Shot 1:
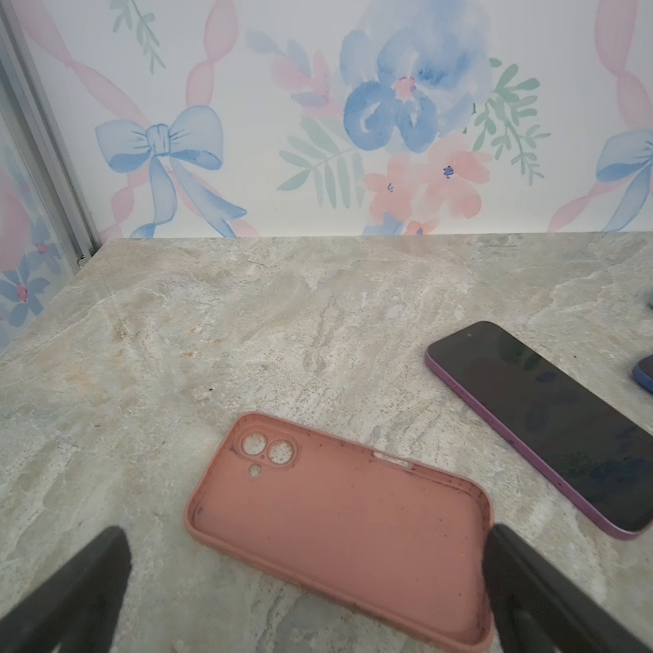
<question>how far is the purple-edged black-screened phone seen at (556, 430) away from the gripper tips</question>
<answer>~7.9 inches.</answer>
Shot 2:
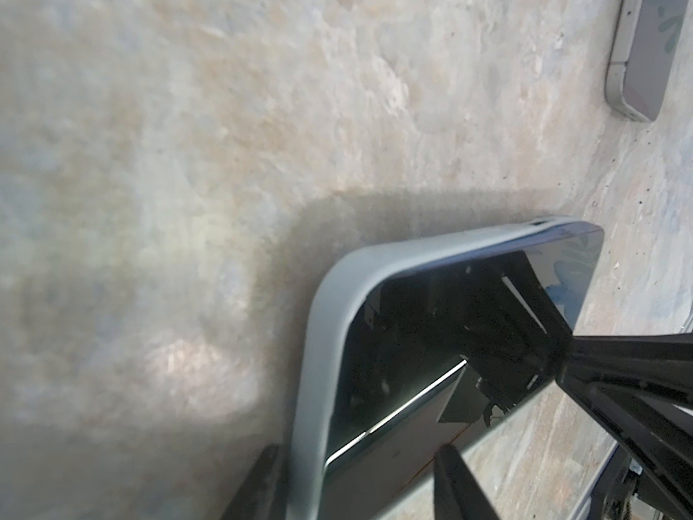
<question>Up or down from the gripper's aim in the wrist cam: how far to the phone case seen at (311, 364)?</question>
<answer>1.0 inches up.</answer>
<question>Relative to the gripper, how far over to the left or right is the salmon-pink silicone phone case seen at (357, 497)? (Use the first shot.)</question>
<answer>1.2 inches right.</answer>
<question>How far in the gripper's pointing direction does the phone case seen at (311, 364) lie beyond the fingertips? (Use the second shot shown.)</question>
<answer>~0.2 inches.</answer>
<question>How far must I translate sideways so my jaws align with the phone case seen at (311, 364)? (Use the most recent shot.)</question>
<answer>0.4 inches left.</answer>
